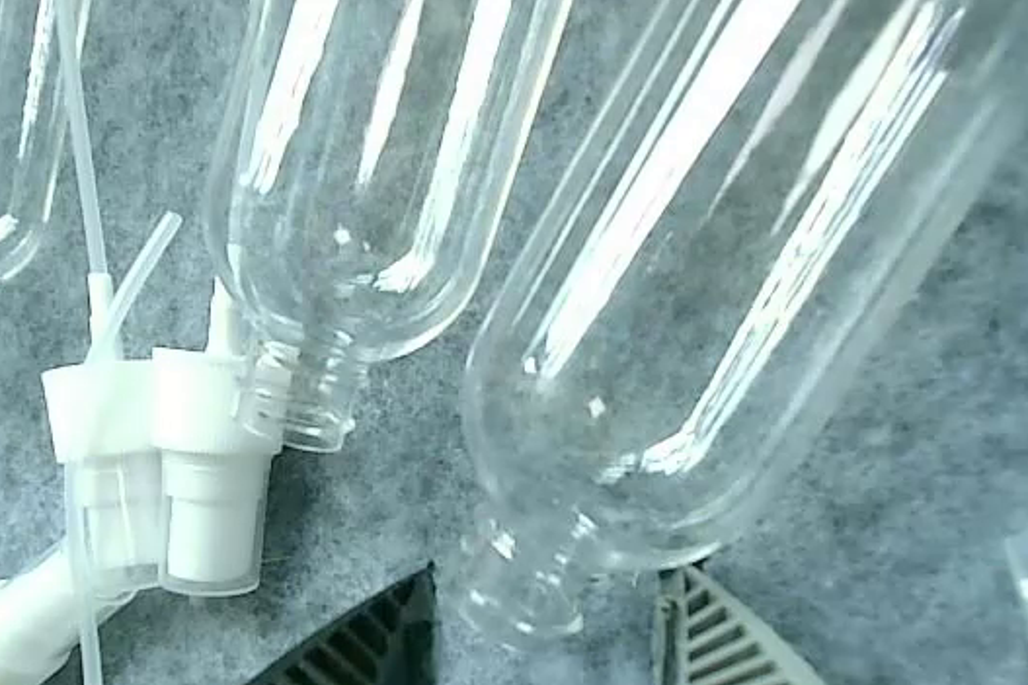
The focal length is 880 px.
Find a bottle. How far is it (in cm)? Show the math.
Pixel: (773, 176)
Edges: (570, 170), (855, 368)
Span in the image = sqrt((855 - 570)**2 + (368 - 170)**2) = 347 px
Real span ~ 4.7 cm
Depth = focal length * real span / span in the image = 880 * 4.7 / 347 = 11.9 cm
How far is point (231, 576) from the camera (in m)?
0.148
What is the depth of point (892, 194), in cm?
10.5
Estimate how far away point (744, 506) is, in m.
0.114
